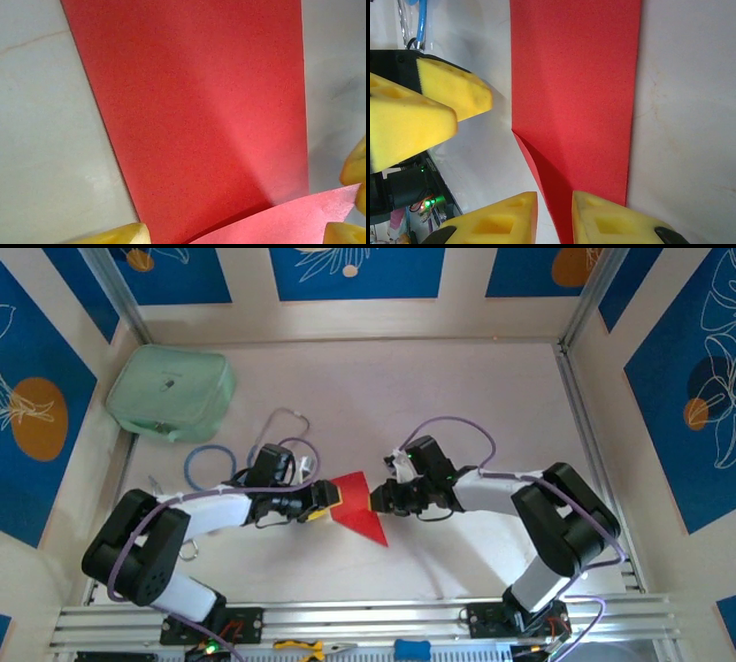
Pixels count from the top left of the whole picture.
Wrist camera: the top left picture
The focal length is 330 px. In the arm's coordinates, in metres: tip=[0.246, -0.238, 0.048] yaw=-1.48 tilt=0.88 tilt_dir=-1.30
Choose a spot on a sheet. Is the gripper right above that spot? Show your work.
Sheet: at (198, 84)
Where the gripper would land: (164, 200)
Gap right in the image ≈ 0.018 m
Gap up in the image ≈ 0.039 m
Image right, in the arm's axes = (cos(yaw), sin(yaw)) = (cos(-1.48), sin(-1.48)) = (0.091, -0.996)
Image up, in the arm's axes = (-sin(yaw), cos(yaw)) = (0.996, 0.091)
Move = gap right × image right + gap up × image up = 0.018 × (0.091, -0.996) + 0.039 × (0.996, 0.091) = (0.040, -0.014) m
Target = tip + move = (0.246, -0.238) + (0.040, -0.014) = (0.286, -0.252) m
Distance to move = √(0.040² + (-0.014)²) = 0.042 m
Lined up (within 0.02 m)? 0.042 ≥ 0.02, so no
